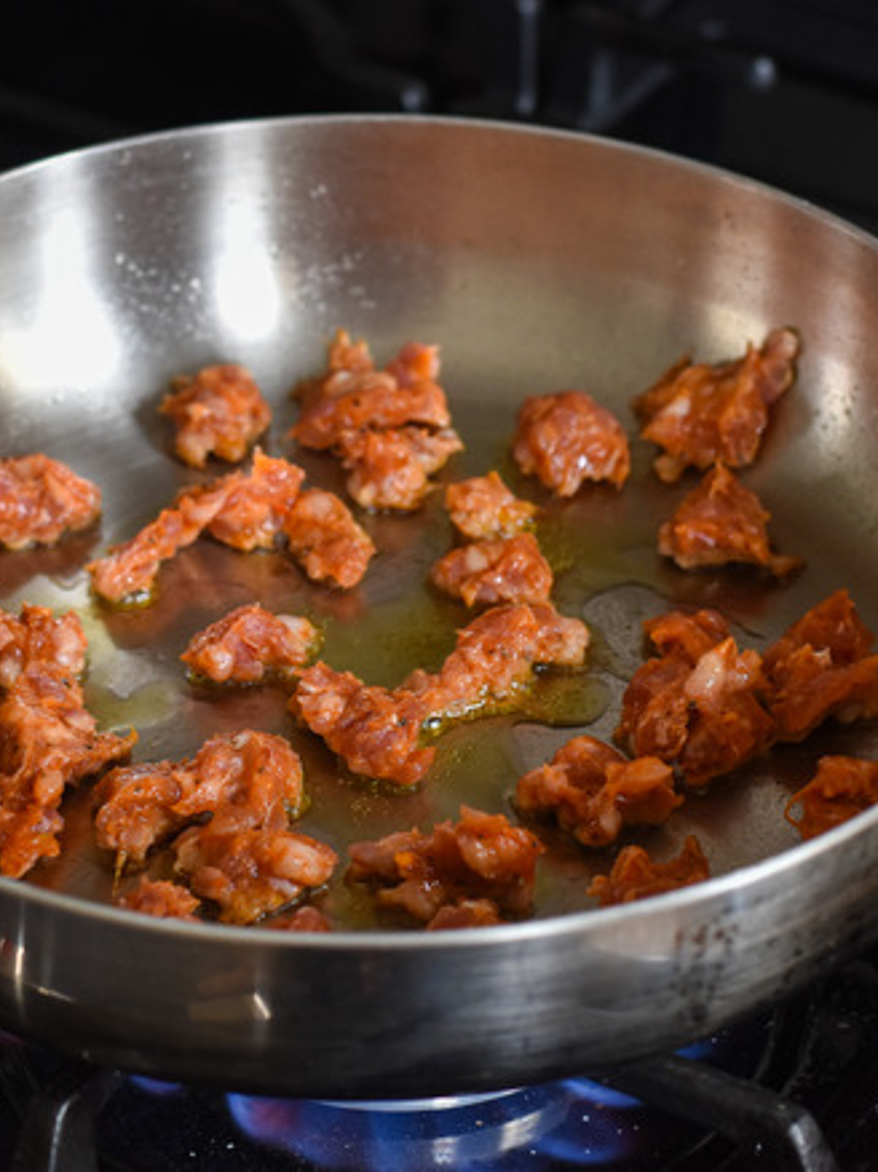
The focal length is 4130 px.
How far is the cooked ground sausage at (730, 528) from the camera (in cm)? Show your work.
Endpoints: (702, 475), (800, 569)
Physical size ~ 3.1 cm
Apparent size = sqrt((800 - 702)**2 + (569 - 475)**2) = 136 px
Distance from the camera = focal length * physical size / apparent size = 4130 * 3.1 / 136 = 94.1 cm
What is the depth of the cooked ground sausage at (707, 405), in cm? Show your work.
Endpoints: (634, 406), (800, 352)
Physical size ~ 4.2 cm
Apparent size = sqrt((800 - 634)**2 + (406 - 352)**2) = 175 px
Distance from the camera = focal length * physical size / apparent size = 4130 * 4.2 / 175 = 99.1 cm
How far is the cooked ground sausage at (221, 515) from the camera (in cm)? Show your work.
Endpoints: (93, 593), (304, 473)
Physical size ~ 5.7 cm
Apparent size = sqrt((304 - 93)**2 + (593 - 473)**2) = 243 px
Distance from the camera = focal length * physical size / apparent size = 4130 * 5.7 / 243 = 96.9 cm
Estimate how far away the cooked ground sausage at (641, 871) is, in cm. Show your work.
Endpoints: (587, 890), (709, 864)
Physical size ~ 2.6 cm
Apparent size = sqrt((709 - 587)**2 + (890 - 864)**2) = 125 px
Distance from the camera = focal length * physical size / apparent size = 4130 * 2.6 / 125 = 85.9 cm
